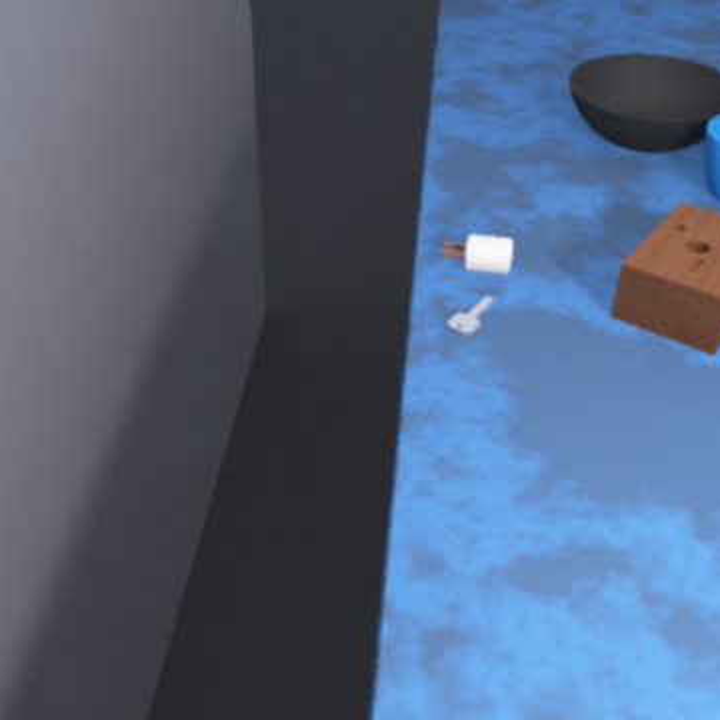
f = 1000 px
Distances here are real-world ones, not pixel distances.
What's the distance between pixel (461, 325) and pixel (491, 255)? 77 mm
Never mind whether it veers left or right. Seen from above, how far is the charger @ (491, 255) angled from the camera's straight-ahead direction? 81 degrees
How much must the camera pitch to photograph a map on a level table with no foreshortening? 52 degrees
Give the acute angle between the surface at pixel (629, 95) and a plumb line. 44 degrees
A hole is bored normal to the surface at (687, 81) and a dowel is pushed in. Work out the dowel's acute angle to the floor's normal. 63 degrees
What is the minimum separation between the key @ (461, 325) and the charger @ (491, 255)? 31 mm
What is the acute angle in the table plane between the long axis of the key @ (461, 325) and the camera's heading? 35 degrees
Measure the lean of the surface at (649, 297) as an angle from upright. 0 degrees
